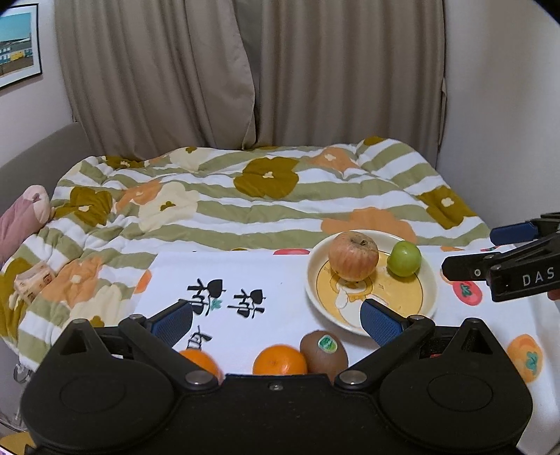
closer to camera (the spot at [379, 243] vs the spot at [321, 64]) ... spot at [379, 243]
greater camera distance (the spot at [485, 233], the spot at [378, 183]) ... spot at [378, 183]
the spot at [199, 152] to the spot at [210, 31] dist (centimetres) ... 62.1
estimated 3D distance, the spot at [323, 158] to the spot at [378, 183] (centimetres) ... 33.1
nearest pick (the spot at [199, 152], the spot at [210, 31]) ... spot at [210, 31]
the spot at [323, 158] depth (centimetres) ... 111.7
